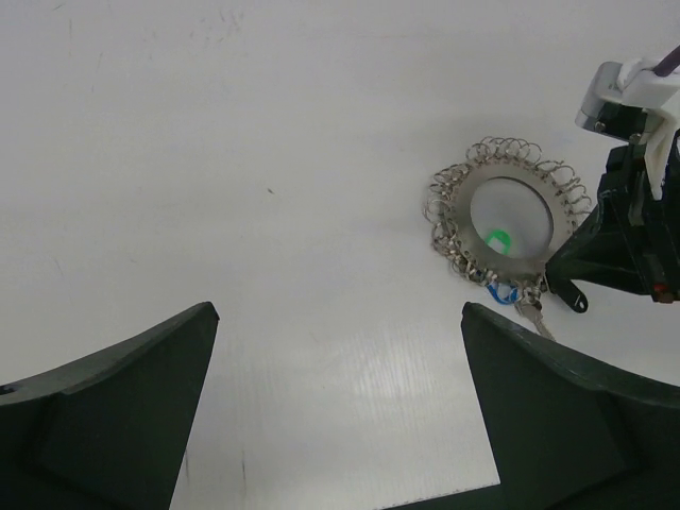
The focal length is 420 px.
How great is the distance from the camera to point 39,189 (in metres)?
0.34

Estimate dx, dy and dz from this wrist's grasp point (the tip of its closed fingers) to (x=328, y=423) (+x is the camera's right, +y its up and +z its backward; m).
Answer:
(-0.009, -0.109, -0.174)

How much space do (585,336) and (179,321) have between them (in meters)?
0.37

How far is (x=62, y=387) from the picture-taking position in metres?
0.07

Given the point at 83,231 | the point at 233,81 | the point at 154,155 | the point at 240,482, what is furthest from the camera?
the point at 233,81

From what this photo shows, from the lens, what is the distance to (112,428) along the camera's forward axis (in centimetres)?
8.2

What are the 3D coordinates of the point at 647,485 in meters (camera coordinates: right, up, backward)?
(0.046, -0.034, -0.062)

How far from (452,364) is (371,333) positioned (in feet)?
0.24

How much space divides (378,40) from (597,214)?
10.93 inches

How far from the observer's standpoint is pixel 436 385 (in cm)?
34.2

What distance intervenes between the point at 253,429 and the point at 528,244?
0.29m

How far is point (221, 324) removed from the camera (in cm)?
33.3

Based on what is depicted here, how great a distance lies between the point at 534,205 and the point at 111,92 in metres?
0.41

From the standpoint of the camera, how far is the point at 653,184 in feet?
0.81

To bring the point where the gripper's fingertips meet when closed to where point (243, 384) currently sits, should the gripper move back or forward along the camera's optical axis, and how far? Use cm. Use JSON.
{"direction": "forward", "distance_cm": 17.4}

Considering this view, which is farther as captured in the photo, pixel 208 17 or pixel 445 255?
pixel 208 17

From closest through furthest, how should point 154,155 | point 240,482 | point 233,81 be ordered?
point 240,482
point 154,155
point 233,81

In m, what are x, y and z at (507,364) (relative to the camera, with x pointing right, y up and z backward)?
(0.043, -0.027, -0.109)

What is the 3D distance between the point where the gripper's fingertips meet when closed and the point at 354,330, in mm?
200

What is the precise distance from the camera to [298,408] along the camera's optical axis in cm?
32.3

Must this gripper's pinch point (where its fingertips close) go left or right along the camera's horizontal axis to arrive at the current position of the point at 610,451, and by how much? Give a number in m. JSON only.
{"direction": "right", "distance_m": 0.046}

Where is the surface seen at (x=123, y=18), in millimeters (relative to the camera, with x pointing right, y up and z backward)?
(-211, 235, -399)

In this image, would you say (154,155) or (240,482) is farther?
(154,155)

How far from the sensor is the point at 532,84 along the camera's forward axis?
44.3cm

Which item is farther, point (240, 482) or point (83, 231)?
point (83, 231)

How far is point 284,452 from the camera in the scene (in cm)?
31.4

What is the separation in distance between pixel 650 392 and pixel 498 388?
0.05 m
